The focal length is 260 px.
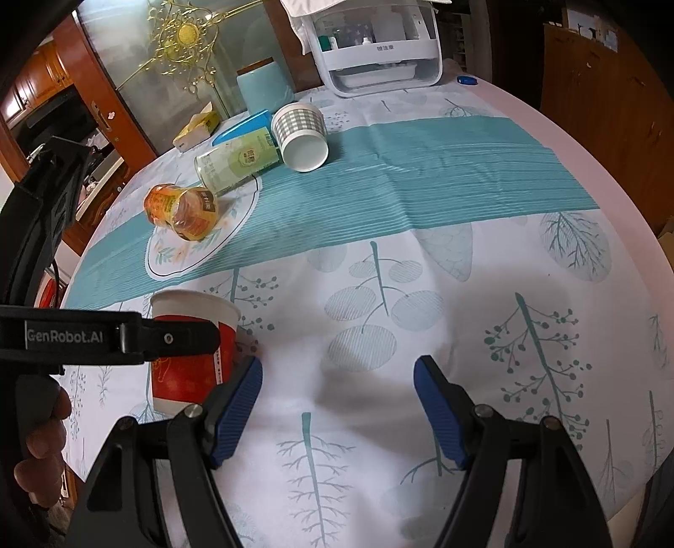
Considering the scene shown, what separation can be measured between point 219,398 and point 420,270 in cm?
15.7

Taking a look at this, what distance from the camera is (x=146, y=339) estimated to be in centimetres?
8.9

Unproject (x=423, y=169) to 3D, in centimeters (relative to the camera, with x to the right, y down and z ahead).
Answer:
(9.2, -12.9, 24.6)

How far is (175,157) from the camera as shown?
53.1 centimetres

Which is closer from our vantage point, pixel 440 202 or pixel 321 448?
pixel 321 448

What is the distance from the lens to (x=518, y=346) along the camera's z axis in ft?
0.451

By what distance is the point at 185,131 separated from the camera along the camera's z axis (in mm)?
498

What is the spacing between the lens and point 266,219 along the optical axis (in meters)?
0.261

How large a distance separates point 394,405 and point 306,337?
0.251 ft

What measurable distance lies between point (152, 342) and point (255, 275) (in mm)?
135

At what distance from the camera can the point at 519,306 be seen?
0.494 ft

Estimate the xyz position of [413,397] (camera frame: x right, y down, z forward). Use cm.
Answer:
(4.5, 6.5, 14.2)

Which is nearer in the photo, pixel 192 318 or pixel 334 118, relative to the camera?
pixel 192 318

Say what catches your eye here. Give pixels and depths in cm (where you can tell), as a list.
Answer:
- orange plastic cup (183, 210): 23.8 cm
- tissue box (195, 128): 48.4 cm
- teal canister (263, 86): 41.2 cm
- pale green cup (237, 165): 28.3 cm
- white appliance (379, 46)
- grey checked paper cup (301, 135): 24.3 cm

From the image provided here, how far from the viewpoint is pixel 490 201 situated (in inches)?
8.02

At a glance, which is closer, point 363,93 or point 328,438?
point 328,438

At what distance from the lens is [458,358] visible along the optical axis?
0.146 meters

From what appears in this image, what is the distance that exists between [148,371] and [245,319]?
0.126 meters
